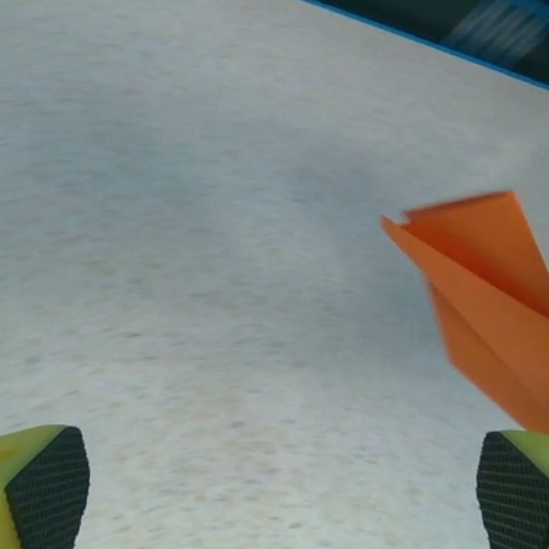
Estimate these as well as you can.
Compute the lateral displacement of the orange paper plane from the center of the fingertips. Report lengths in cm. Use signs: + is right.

9.6

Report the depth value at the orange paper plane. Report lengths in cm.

25.7

